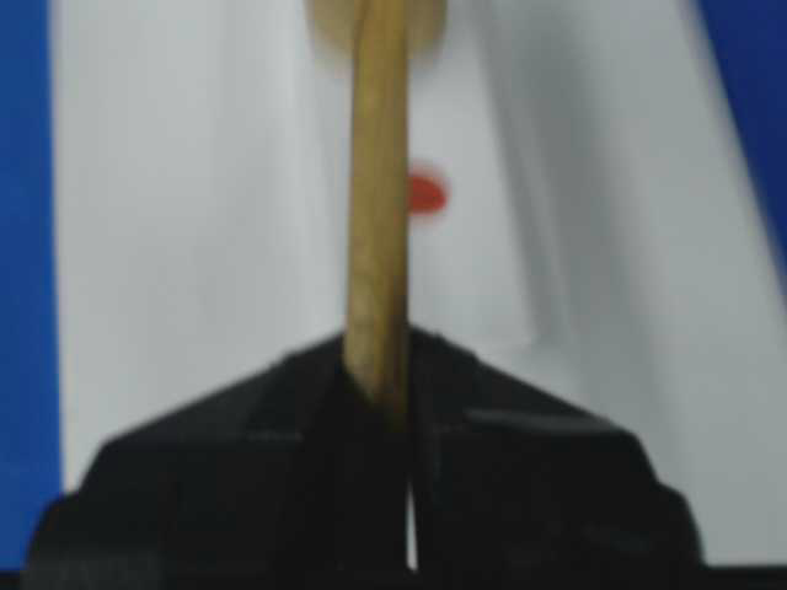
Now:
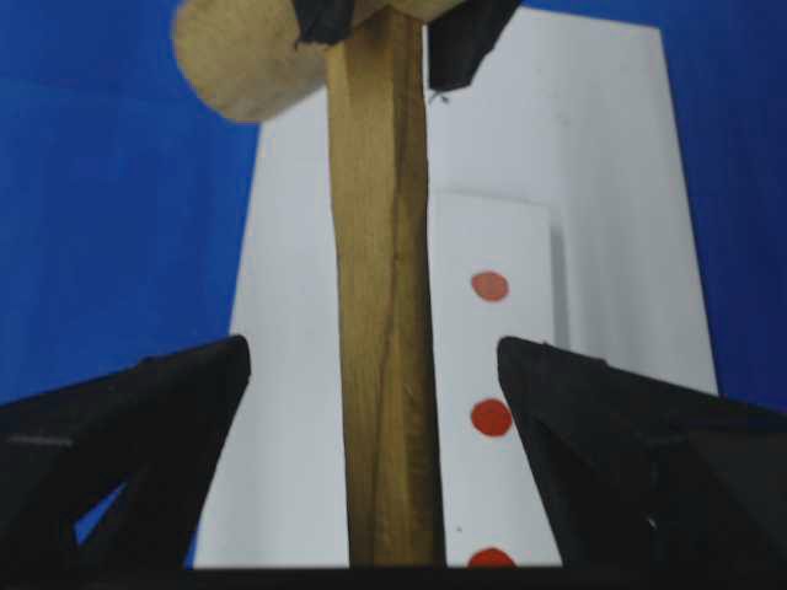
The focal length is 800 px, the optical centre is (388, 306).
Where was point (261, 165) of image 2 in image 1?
out of view
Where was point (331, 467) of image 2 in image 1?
[200, 154]
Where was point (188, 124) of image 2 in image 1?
out of view
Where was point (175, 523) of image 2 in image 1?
on the gripper
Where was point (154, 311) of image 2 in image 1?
out of view
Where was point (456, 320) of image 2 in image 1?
out of view
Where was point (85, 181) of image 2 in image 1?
out of view
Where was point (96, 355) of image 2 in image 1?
out of view
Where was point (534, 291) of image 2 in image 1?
out of view
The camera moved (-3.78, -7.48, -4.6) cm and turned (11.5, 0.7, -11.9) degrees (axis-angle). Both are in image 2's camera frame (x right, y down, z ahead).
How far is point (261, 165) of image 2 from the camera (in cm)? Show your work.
In image 1: out of view, so can't triangulate
Estimated depth: about 38.9 cm
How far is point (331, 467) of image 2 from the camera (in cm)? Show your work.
In image 1: (200, 154)
Lens distortion: small
Corrected for the turn = (200, 154) rotated by (-11.5, -0.7, 11.9) degrees = (212, 279)
Shift in y = 279 - 467 = -188 px
Pixels from centre = 279 - 306 = -27 px
Depth = (focal length * move down - pixels from centre * move ahead) / shift = (800 * (-7.48) - (-27) * (-4.6)) / (-188) = (-5984 - 124.2) / (-188) = -6108.2 / (-188) = 32.5 cm
